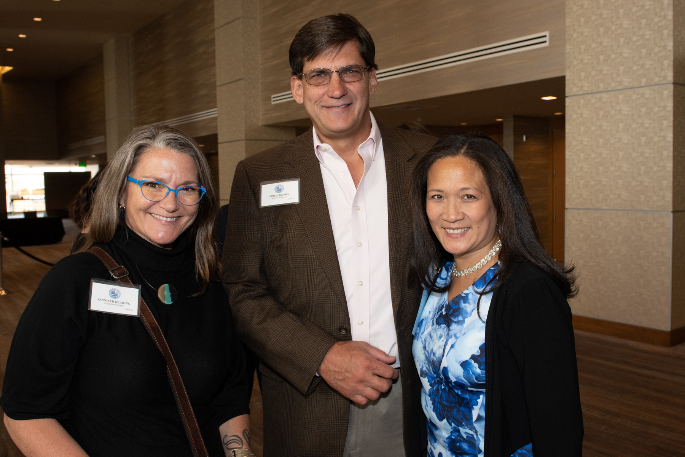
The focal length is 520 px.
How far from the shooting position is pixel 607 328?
4953 millimetres

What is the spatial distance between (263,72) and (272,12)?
3.33ft

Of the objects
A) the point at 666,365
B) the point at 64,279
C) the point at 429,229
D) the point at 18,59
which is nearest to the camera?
the point at 64,279

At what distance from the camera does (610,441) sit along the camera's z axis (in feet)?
9.78

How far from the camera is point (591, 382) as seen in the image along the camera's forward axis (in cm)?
387

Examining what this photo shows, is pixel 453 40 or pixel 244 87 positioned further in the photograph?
pixel 244 87

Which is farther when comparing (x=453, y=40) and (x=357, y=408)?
(x=453, y=40)

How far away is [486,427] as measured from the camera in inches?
49.4

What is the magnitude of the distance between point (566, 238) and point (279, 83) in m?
5.57

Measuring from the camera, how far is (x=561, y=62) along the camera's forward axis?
5195mm

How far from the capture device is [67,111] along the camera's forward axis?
65.2 ft

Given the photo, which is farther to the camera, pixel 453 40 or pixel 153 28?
pixel 153 28

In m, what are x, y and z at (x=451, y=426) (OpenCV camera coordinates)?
(0.29, 0.53, 1.37)

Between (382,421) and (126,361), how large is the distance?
0.83 meters

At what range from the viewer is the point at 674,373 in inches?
157

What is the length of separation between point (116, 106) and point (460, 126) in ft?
31.1

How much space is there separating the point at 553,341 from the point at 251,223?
3.28 feet

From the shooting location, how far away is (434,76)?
655 cm

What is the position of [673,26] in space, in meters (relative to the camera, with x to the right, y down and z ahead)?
(2.72, -1.66, 4.25)

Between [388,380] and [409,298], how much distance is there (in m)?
0.28

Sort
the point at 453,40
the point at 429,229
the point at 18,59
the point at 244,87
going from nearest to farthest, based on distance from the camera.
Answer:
the point at 429,229 → the point at 453,40 → the point at 244,87 → the point at 18,59

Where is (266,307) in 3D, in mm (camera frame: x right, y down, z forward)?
(-237, 246, 1605)

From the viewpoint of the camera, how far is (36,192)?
25203mm
